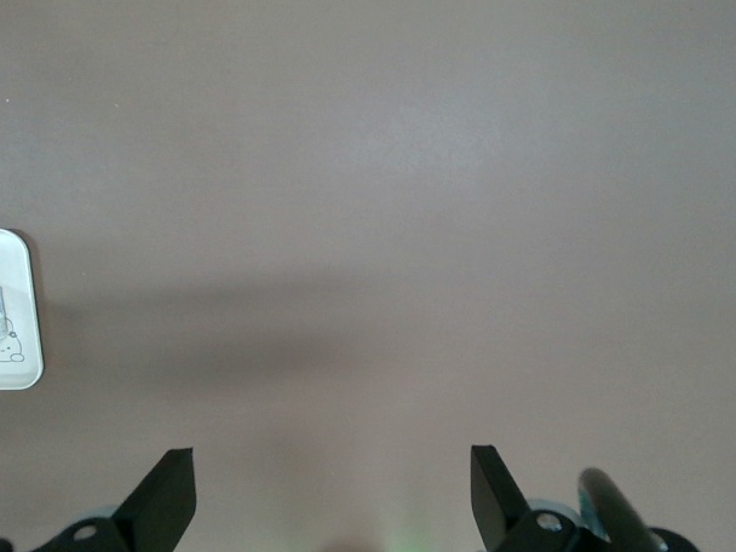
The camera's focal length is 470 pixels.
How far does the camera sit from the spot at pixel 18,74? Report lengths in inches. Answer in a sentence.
It's about 23 inches away.
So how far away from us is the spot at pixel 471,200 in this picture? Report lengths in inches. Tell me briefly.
24 inches or so.
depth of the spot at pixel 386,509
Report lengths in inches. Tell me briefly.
Approximately 27 inches.
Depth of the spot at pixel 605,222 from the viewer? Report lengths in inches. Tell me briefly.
About 24 inches from the camera.
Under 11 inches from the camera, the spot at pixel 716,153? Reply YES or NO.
NO
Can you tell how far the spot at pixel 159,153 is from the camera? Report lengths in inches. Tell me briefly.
Close to 24 inches.
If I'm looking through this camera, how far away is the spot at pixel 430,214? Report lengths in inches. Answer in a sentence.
That's 24 inches.
